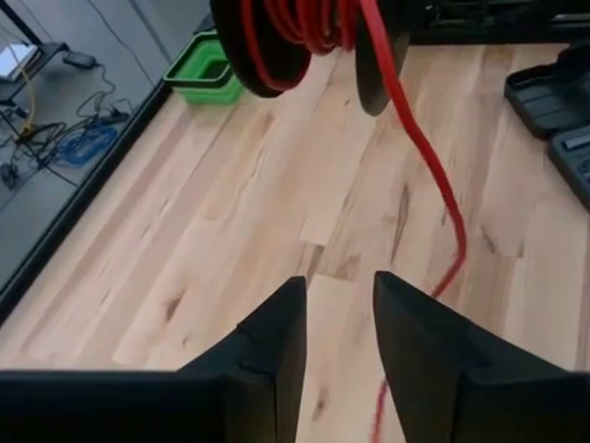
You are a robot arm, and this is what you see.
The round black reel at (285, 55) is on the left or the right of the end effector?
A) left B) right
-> A) left
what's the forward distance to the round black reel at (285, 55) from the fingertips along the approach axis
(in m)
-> 0.023 metres
